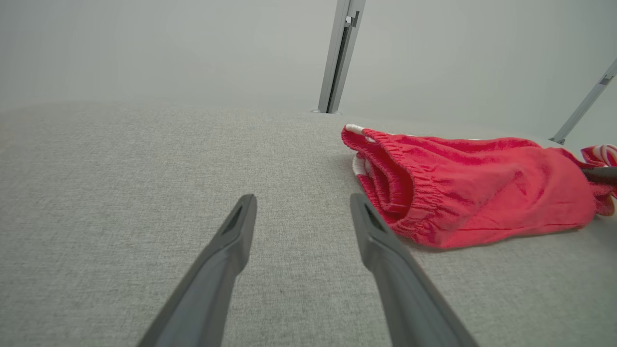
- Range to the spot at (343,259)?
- Approx. 165mm
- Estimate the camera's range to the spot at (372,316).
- Approx. 139mm
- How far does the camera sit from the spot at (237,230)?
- Approx. 83mm
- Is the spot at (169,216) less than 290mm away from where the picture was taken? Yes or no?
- Yes
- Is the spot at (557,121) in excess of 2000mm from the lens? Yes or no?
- No
